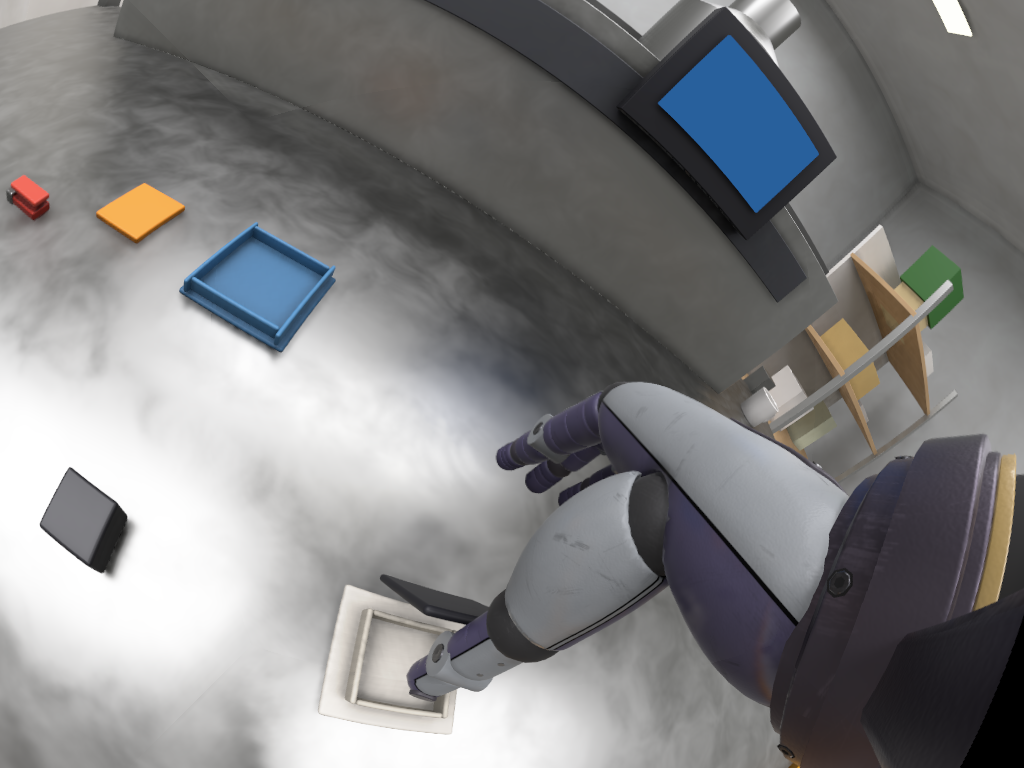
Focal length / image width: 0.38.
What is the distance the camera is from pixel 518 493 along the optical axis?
279 millimetres

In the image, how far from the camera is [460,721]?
152mm

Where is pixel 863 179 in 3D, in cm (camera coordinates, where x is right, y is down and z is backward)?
(300.1, -174.6, -197.9)

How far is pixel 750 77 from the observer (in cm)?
31.9

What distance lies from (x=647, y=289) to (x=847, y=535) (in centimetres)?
64.6

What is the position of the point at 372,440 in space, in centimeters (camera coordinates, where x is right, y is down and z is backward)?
(-8.8, 3.6, -23.1)

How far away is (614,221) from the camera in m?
0.55

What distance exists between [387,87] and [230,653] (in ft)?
2.04

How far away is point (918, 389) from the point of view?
124.4 centimetres

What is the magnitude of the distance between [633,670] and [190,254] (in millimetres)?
464

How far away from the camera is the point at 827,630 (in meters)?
0.03

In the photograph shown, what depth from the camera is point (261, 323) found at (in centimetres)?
20.8

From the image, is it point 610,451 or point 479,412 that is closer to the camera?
point 610,451

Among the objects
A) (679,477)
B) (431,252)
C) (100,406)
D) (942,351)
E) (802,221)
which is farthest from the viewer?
(802,221)

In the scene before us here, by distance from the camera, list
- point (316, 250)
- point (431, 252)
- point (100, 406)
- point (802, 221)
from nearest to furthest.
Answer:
point (100, 406), point (316, 250), point (431, 252), point (802, 221)

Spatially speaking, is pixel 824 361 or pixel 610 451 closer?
pixel 610 451

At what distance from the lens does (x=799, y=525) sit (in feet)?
0.15

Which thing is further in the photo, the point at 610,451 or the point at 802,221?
the point at 802,221

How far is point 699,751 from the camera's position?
0.678 feet

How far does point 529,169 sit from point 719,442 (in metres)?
0.54

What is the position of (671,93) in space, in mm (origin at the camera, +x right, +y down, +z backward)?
(200, -364, -359)

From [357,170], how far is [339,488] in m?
0.40

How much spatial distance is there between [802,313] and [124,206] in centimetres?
99.5
